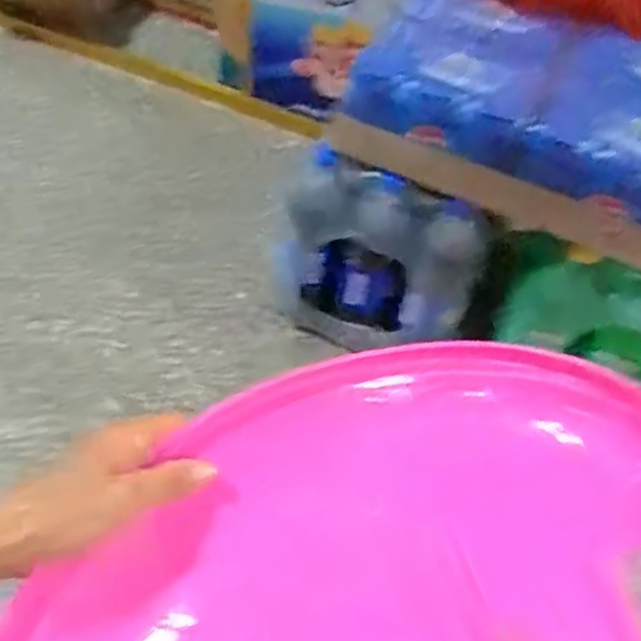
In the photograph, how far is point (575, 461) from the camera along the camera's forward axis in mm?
481

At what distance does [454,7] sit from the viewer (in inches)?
32.59

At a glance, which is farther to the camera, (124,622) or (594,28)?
(594,28)

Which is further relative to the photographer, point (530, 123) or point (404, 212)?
point (404, 212)

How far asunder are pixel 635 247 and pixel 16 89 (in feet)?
3.454

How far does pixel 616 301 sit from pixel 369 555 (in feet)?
1.696

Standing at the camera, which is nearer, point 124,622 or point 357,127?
point 124,622

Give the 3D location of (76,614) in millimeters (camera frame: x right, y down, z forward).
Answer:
(-129, 153, 397)

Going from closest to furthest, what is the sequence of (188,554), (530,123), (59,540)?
(59,540)
(188,554)
(530,123)

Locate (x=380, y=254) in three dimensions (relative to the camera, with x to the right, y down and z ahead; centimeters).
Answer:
(6.9, -8.0, 89.7)

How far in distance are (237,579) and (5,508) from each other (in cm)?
13.3

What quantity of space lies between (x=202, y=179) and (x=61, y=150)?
0.277 m

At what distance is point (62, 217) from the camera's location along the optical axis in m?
1.123

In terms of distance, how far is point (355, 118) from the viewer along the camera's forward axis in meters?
0.794

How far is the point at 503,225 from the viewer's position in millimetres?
813

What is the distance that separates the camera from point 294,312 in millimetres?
1019

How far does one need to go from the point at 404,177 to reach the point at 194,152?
59.4 centimetres

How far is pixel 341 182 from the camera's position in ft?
2.784

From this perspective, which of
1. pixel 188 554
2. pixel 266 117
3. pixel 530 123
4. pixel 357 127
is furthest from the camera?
pixel 266 117

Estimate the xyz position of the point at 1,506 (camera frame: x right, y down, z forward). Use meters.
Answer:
(-0.159, 0.093, 0.368)

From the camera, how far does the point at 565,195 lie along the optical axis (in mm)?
761

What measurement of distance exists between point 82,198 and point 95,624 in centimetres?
87.7

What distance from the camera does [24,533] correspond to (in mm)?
366
